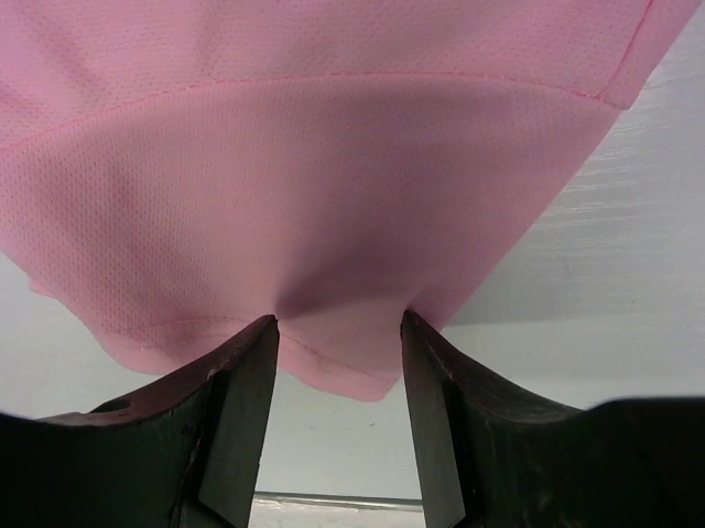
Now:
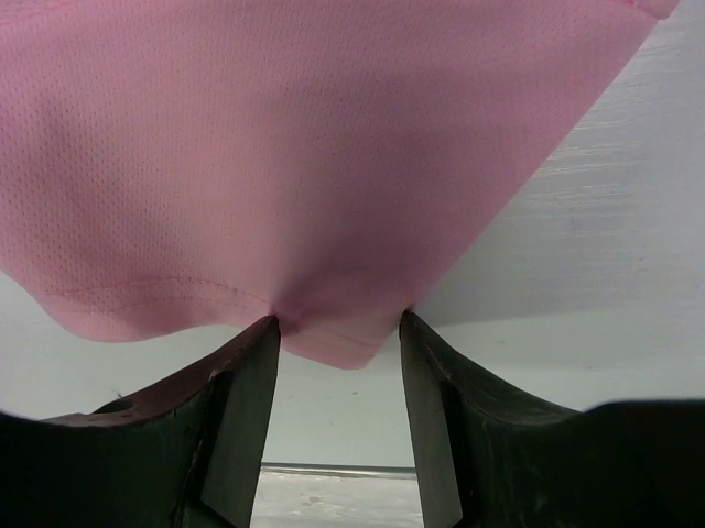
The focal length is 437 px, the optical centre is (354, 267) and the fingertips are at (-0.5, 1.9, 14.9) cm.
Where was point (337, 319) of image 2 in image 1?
[352, 351]
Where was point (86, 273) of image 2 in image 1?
[139, 313]
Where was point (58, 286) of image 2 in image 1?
[116, 325]
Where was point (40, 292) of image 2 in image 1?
[100, 330]
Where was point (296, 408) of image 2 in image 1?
[316, 439]
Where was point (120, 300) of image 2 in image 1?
[166, 337]
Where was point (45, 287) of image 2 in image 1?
[105, 326]
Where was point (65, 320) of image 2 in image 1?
[119, 355]
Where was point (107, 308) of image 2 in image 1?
[155, 344]
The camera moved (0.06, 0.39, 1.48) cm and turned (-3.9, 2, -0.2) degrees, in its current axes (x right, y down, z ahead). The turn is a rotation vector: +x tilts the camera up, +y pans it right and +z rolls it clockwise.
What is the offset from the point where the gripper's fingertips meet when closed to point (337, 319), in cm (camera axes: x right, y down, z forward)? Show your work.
Same point in image 1: (352, 351)
Lens distortion: small
With the camera's turn undone = (352, 351) rotated by (3.9, -2, 0.2) degrees = (337, 321)
Parallax in y = 321 - 319 = 2 px, too small to triangulate
Depth by eye ≈ 14.8 cm
Right of the camera = (x - centre x) · depth / focal length = (337 - 354) · 14.8 / 437 = -0.6 cm
Down from the camera = (y - centre y) · depth / focal length = (319 - 267) · 14.8 / 437 = 1.8 cm
From the fingertips = (right, down, depth) - fingertips = (-0.6, 1.8, 14.8) - (-0.5, 1.9, 14.9) = (-0.1, -0.1, -0.1) cm
Between the fingers? yes
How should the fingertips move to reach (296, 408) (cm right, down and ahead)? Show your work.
Same point in image 1: (316, 439)
Lens distortion: small
With the camera's turn undone = (316, 439) rotated by (3.9, -2, 0.2) degrees = (301, 406)
Parallax in x = 301 - 296 = 5 px, too small to triangulate
Depth by eye ≈ 19.7 cm
Right of the camera = (x - centre x) · depth / focal length = (296 - 354) · 19.7 / 437 = -2.6 cm
Down from the camera = (y - centre y) · depth / focal length = (408 - 267) · 19.7 / 437 = 6.4 cm
From the fingertips = (right, down, depth) - fingertips = (-2.6, 6.4, 19.7) - (-0.5, 1.9, 14.9) = (-2.1, 4.5, 4.8) cm
Between the fingers? no
